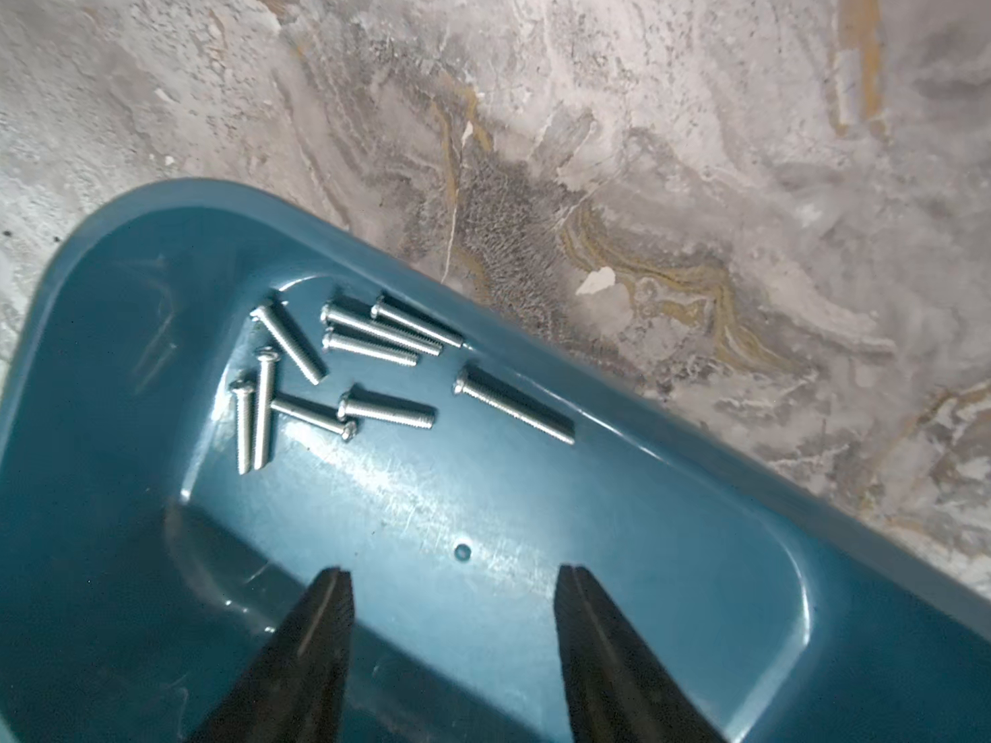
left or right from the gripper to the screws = left
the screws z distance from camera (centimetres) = 16.0
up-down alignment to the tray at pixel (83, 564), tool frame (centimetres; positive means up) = -4.0
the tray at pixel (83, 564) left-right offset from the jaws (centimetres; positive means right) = -12.2
